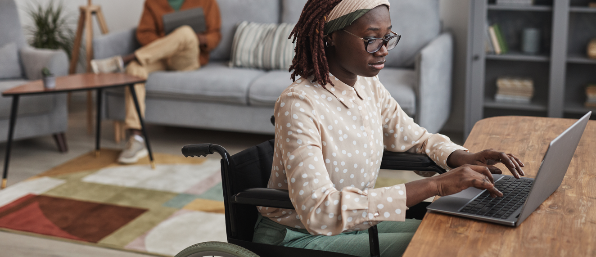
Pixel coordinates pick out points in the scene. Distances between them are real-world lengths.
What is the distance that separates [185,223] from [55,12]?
3075 mm

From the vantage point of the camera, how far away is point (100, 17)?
383 cm

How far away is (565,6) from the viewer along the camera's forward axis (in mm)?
3016

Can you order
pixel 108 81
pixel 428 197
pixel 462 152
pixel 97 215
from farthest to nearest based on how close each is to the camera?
pixel 108 81 → pixel 97 215 → pixel 462 152 → pixel 428 197

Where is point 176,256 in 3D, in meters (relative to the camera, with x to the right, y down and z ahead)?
(-0.24, 0.26, 1.05)

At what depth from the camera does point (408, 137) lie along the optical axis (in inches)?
51.4

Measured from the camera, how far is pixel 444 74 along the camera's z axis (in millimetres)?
3131

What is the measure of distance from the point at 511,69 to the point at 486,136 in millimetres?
2336

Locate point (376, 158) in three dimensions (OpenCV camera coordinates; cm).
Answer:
(18, 7, 116)

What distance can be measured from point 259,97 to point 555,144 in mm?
2369

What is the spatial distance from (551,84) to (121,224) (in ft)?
8.49

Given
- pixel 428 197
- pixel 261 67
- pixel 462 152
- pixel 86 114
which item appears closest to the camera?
pixel 428 197

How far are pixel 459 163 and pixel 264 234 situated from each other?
1.54 feet

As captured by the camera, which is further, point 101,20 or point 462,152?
point 101,20

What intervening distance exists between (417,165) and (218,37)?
2745 millimetres

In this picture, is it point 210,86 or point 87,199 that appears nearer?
point 87,199

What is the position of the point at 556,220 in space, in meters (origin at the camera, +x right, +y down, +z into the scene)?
(0.43, 0.15, 0.85)

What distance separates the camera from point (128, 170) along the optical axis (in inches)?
118

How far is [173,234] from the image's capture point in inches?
86.3

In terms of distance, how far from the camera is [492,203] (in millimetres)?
923

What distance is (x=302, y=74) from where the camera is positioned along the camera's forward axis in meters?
1.12

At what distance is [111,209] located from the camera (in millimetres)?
2467
